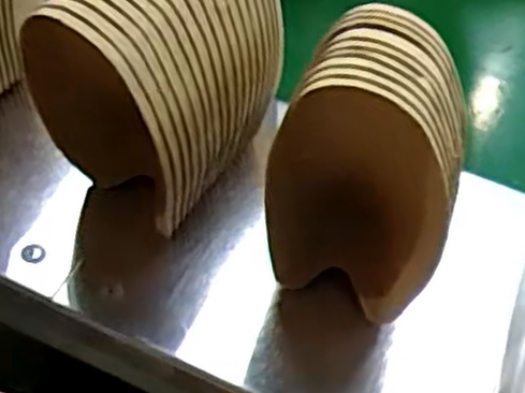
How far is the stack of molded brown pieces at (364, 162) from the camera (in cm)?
48.4
